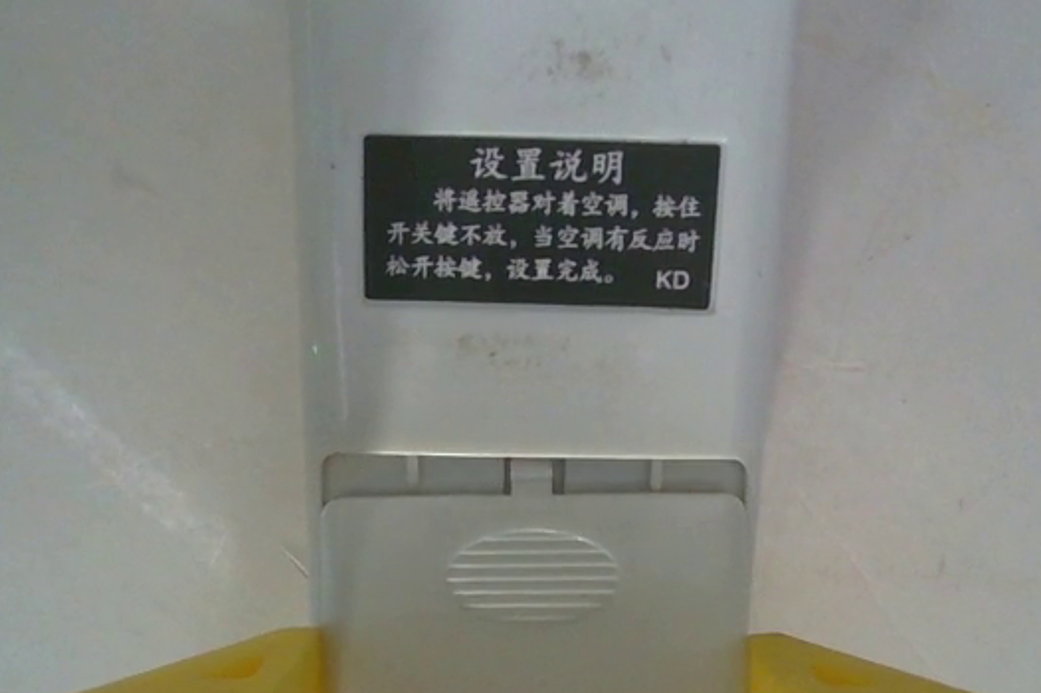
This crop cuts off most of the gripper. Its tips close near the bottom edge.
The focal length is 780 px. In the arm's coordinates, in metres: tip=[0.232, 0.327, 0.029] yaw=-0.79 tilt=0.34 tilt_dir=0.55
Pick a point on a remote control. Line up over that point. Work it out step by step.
Remote control: pixel (541, 212)
Where the gripper would land: (537, 668)
Offset right in the image ≈ -0.001 m
Offset up in the image ≈ 0.053 m
Image right, in the arm's axes = (cos(yaw), sin(yaw)) = (cos(-0.79), sin(-0.79)) = (0.704, -0.710)
Image up, in the arm's axes = (-sin(yaw), cos(yaw)) = (0.710, 0.704)
Move = offset right · image right + offset up · image up = -0.001 · (0.704, -0.710) + 0.053 · (0.710, 0.704) = (0.037, 0.038) m
New position = tip + move = (0.232, 0.327) + (0.037, 0.038) = (0.269, 0.365) m
Distance to move = √(0.037² + 0.038²) = 0.053 m
Lined up before the move (within 0.02 m)? 0.053 ≥ 0.02, so no
